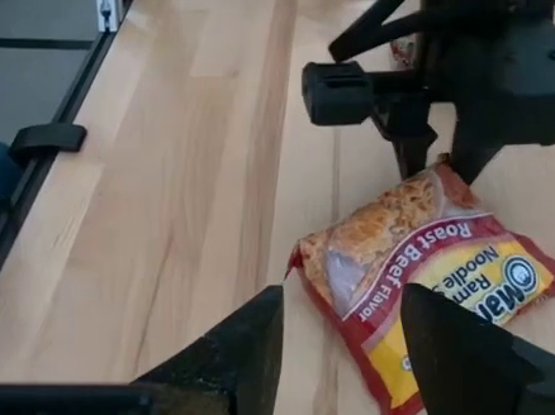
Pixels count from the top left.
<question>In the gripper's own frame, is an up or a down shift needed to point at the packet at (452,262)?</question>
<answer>Move down.</answer>
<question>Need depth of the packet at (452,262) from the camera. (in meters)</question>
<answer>Its depth is about 0.227 meters.</answer>
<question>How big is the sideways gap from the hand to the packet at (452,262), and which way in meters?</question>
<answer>Should be 0.073 meters right.</answer>
